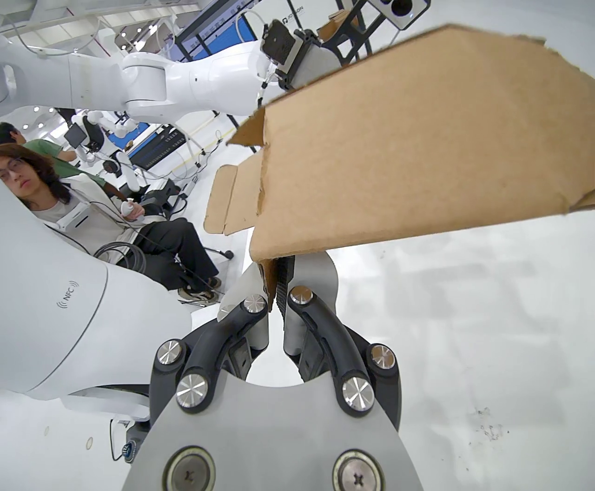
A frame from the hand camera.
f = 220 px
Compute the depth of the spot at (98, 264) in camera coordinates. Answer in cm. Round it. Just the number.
34
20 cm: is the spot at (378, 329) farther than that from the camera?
Yes
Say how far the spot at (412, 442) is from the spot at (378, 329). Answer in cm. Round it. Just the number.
10
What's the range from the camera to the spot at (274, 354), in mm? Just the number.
292
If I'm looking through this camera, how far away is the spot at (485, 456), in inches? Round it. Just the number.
6
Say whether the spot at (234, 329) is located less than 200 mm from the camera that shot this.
Yes
